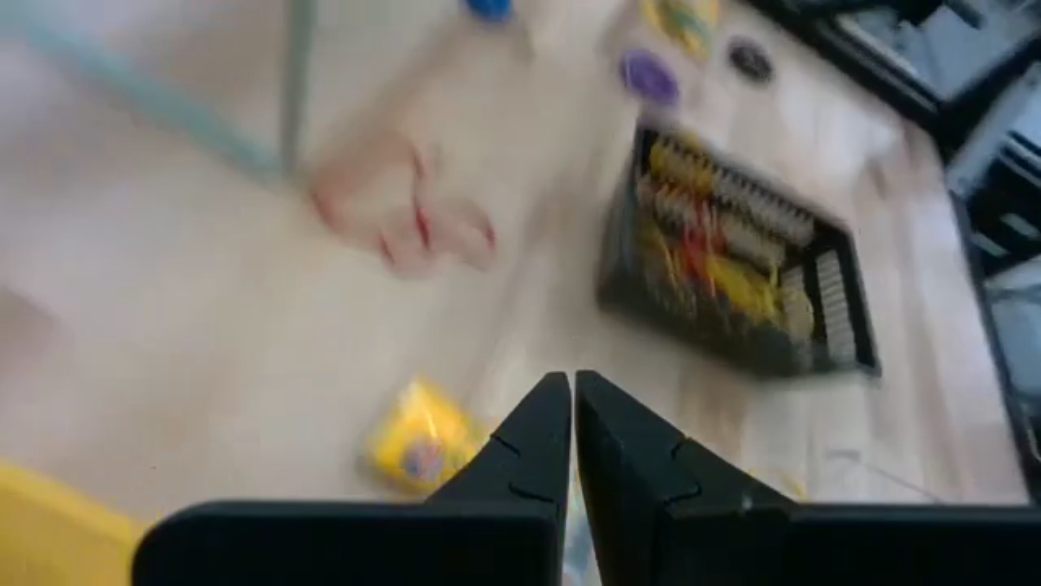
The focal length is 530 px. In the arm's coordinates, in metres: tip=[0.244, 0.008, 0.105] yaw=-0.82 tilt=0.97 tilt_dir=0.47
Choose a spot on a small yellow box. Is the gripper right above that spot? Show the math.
Small yellow box: at (420, 443)
Going straight down, the gripper lands at: (436, 500)
Error right in the image ≈ -0.013 m
Error up in the image ≈ 0.016 m
Image right, in the arm's axes = (cos(yaw), sin(yaw)) = (cos(-0.82), sin(-0.82)) = (0.682, -0.731)
Image up, in the arm's axes = (-sin(yaw), cos(yaw)) = (0.731, 0.682)
Move = error right · image right + error up · image up = -0.013 · (0.682, -0.731) + 0.016 · (0.731, 0.682) = (0.003, 0.020) m
Target = tip + move = (0.244, 0.008) + (0.003, 0.020) = (0.247, 0.028) m
Length of the move = √(0.003² + 0.020²) = 0.02022 m
Lined up (within 0.02 m)? 0.02022 ≥ 0.02, so no
